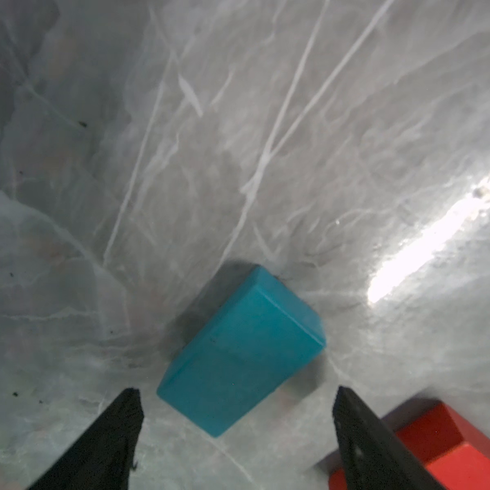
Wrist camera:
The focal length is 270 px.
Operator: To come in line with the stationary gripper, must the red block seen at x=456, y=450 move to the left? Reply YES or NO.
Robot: YES.
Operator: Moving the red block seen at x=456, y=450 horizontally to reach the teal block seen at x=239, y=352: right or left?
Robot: Left.
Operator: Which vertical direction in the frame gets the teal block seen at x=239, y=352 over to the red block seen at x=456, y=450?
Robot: Down.
